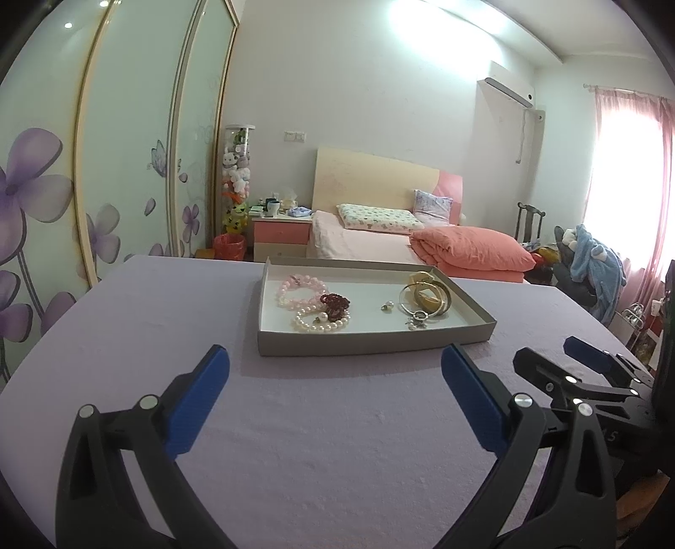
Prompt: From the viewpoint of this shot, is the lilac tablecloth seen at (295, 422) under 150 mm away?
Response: no

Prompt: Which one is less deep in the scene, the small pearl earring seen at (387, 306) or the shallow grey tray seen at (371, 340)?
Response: the shallow grey tray

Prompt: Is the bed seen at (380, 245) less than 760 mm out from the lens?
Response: no

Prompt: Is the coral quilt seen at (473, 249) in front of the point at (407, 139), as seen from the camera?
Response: yes

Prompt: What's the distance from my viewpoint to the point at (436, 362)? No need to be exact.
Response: 289 mm

